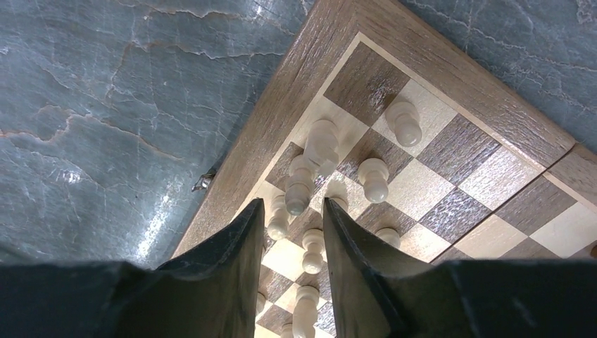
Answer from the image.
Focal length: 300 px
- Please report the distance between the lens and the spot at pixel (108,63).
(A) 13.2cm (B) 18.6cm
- B
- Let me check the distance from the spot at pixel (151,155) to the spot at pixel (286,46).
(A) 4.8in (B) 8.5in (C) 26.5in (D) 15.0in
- A
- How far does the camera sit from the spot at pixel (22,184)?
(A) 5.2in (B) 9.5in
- B
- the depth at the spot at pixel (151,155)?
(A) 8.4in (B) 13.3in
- A
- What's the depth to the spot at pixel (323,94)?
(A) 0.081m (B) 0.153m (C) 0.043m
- B
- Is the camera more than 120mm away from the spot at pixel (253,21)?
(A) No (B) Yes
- B
